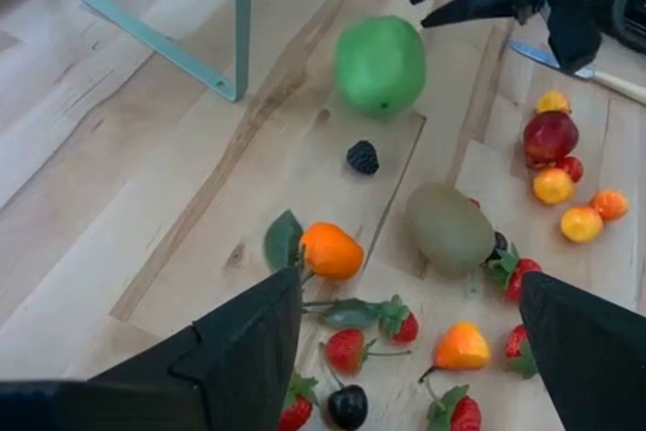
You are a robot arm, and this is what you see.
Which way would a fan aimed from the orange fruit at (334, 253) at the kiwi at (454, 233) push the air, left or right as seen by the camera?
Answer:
Right
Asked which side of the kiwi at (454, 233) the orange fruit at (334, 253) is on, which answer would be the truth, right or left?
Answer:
Left
